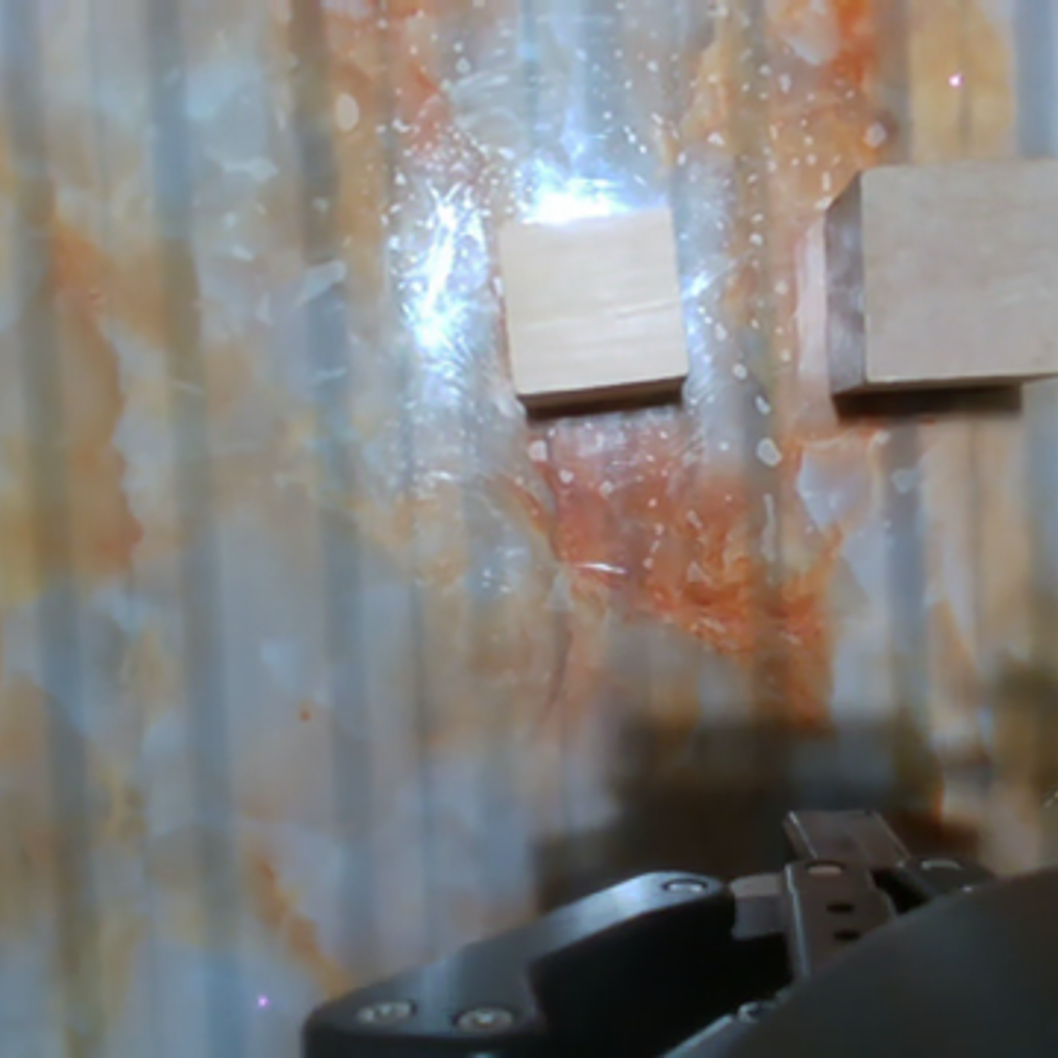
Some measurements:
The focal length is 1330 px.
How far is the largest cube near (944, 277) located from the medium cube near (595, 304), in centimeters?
9.6 centimeters
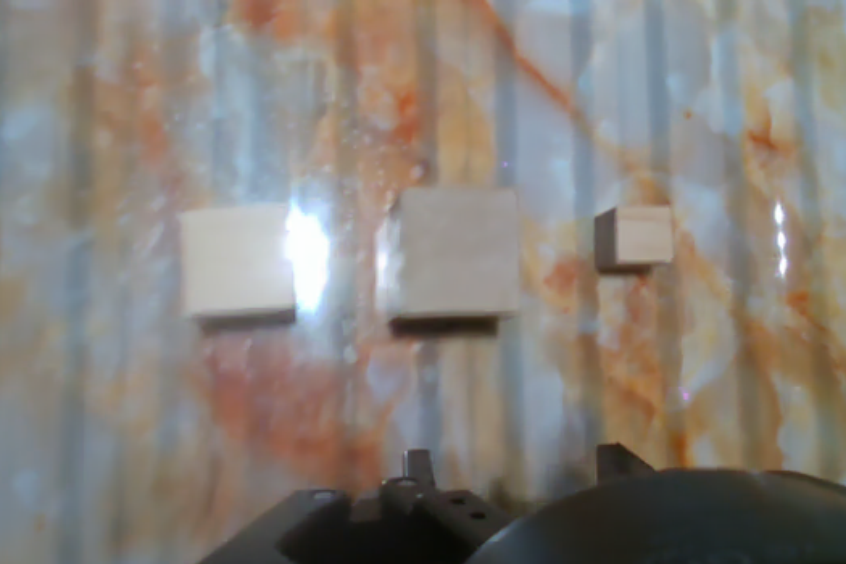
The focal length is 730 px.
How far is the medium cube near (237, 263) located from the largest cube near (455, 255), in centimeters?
10.1 centimeters
